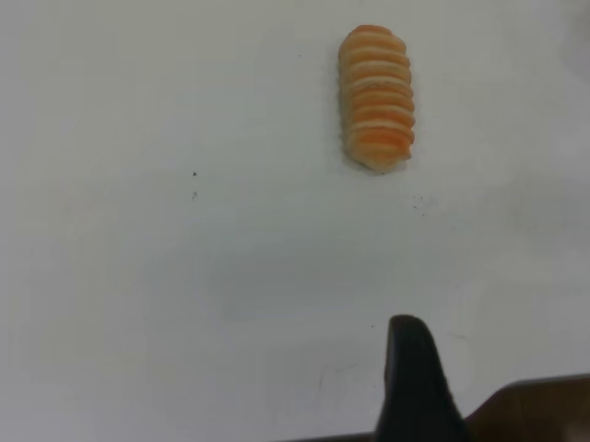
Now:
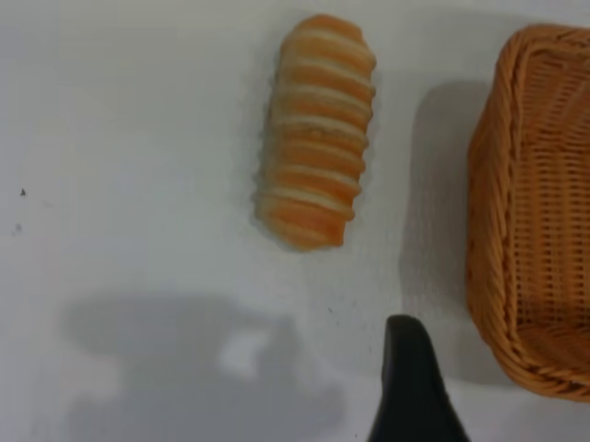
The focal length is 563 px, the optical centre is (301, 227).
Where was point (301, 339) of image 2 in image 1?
[397, 229]
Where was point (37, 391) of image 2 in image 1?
[222, 285]
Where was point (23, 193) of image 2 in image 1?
[194, 174]
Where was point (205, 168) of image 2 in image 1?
[304, 136]
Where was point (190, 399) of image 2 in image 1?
[325, 277]
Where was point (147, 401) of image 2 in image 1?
[296, 282]
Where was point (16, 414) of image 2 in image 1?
[211, 301]
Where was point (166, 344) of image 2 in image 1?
[301, 245]
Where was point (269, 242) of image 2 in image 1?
[358, 173]
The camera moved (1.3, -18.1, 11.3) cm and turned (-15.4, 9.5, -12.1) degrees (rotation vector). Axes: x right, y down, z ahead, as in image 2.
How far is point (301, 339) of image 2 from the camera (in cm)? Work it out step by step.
Match in image 1: (397, 229)
Lens distortion: small
Without the rotation = (397, 229) rotated by (15.4, -9.5, 12.1) degrees = (318, 87)
Shift in y = 87 - 339 = -252 px
Pixels from centre = 87 - 227 = -140 px
Depth = (focal length * move down - pixels from centre * move ahead) / shift = (563 * (-18.1) - (-140) * 11.3) / (-252) = (-10190.3 - (-1582)) / (-252) = -8608.3 / (-252) = 34.2 cm
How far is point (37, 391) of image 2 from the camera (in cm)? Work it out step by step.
Match in image 1: (222, 285)
Lens distortion: small
Without the rotation = (222, 285) rotated by (15.4, -9.5, 12.1) degrees = (127, 103)
Shift in y = 103 - 391 = -288 px
Pixels from centre = 103 - 227 = -124 px
Depth = (focal length * move down - pixels from centre * move ahead) / shift = (563 * (-18.1) - (-124) * 11.3) / (-288) = (-10190.3 - (-1401.2)) / (-288) = -8789.1 / (-288) = 30.5 cm
